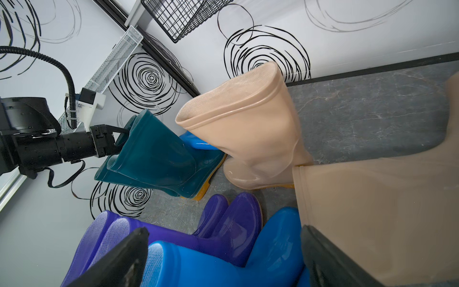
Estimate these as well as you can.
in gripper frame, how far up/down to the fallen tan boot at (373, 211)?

7.8 cm down

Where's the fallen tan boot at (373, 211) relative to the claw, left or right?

Right

